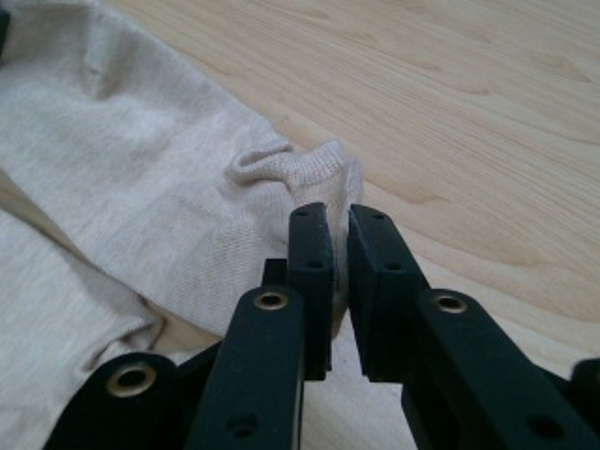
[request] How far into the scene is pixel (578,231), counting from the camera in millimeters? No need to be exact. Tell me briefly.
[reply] It's roughly 182 millimetres from the lens.
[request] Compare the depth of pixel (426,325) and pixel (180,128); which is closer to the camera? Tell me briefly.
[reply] Pixel (426,325), it seems.
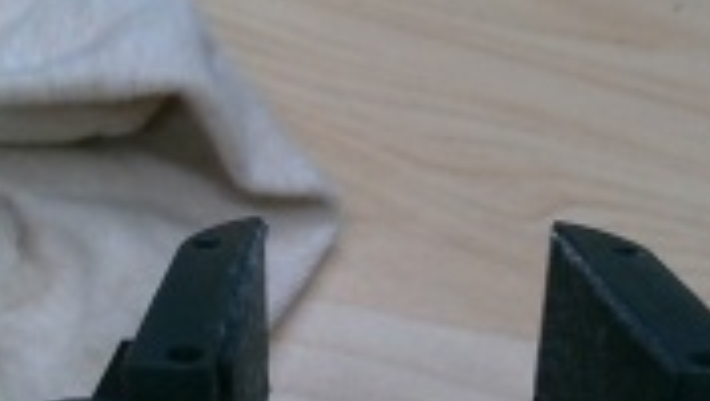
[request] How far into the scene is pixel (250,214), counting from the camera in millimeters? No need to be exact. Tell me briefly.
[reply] It's roughly 177 millimetres from the lens.
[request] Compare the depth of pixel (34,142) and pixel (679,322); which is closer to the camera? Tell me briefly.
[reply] Pixel (679,322), it seems.
